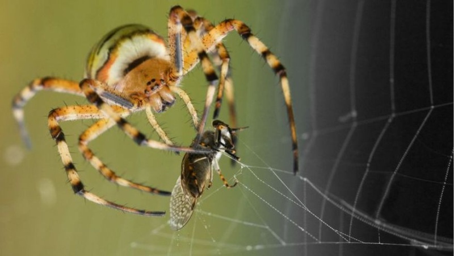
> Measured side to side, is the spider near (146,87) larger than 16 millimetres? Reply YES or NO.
YES
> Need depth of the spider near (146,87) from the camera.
Approximately 8 centimetres.
